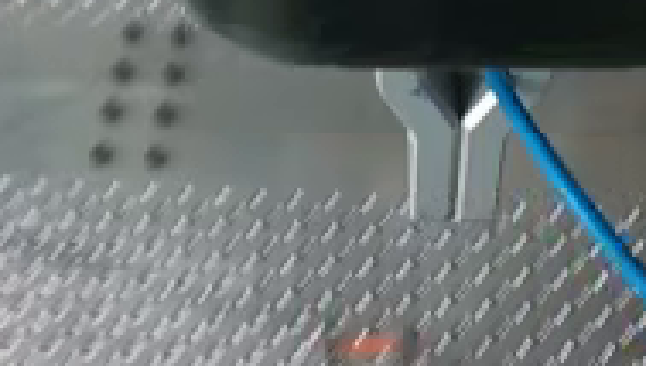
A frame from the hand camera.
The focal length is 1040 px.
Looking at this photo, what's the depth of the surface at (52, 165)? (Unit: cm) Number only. 57.9
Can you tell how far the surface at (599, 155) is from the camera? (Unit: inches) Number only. 22.3
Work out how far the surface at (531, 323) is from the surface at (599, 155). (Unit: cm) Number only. 11.1
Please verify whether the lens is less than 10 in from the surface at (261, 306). No.
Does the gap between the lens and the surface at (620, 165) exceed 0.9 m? No.
